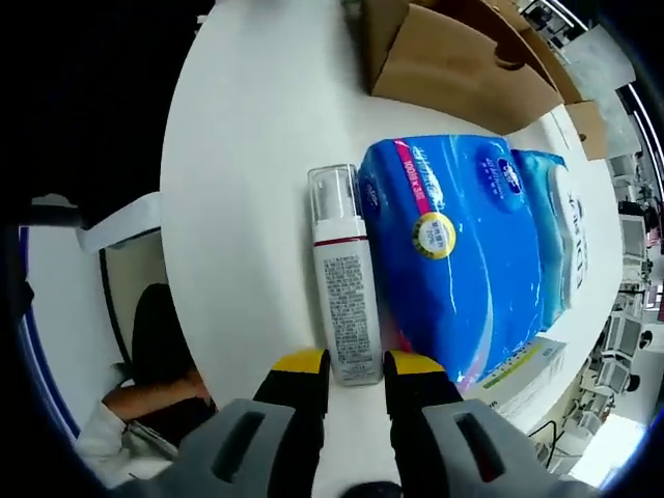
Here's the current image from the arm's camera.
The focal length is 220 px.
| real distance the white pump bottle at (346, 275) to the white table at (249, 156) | 10.5cm |
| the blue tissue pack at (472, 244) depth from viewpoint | 8.4cm |
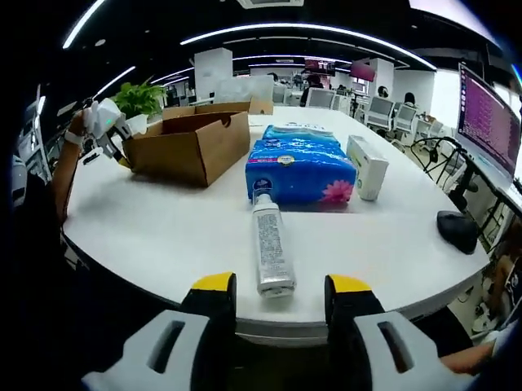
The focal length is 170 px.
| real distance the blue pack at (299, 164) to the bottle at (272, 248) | 10.6cm |
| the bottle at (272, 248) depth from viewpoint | 12.7cm |
